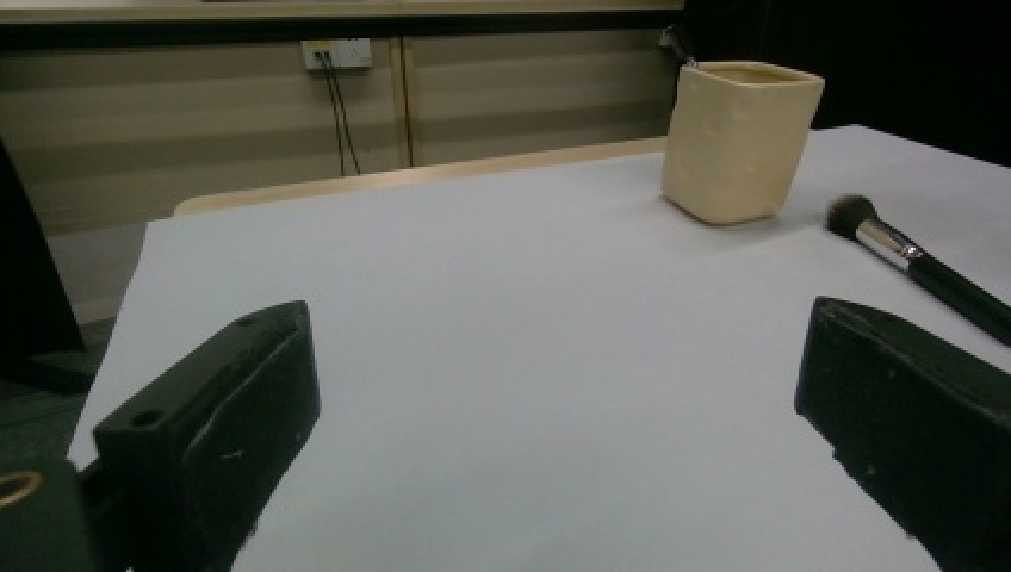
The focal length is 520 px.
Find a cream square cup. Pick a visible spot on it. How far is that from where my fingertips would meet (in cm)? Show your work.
Where the fingertips would meet: pixel (550, 320), depth ~ 11.4 cm
Cream square cup: pixel (737, 141), depth ~ 36.6 cm
Forward = object depth - fingertip depth = 36.6 - 11.4 = 25.2 cm
Right of the fingertips ~ 15.5 cm
Down from the fingertips ~ -11.0 cm
Straight-line distance = sqrt(forward**2 + right**2 + down**2) = sqrt(25.2**2 + 15.5**2 + (-11.0)**2) = 31.6 cm
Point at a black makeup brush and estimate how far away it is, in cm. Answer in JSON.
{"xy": [926, 265], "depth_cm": 33.3}
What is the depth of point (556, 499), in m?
0.205
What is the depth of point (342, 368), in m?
0.267
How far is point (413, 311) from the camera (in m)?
0.308
